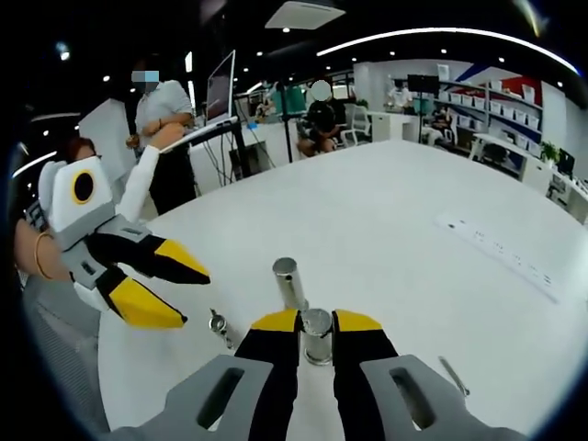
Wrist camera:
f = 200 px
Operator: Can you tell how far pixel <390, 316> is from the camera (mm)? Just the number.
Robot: 163
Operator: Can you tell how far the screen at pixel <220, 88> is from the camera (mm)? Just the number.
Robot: 520
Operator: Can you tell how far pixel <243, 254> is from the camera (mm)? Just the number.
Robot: 267
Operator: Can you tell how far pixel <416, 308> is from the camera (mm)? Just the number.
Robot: 164
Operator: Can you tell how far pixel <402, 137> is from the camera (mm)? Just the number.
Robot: 3055
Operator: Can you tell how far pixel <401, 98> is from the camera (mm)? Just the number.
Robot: 3304
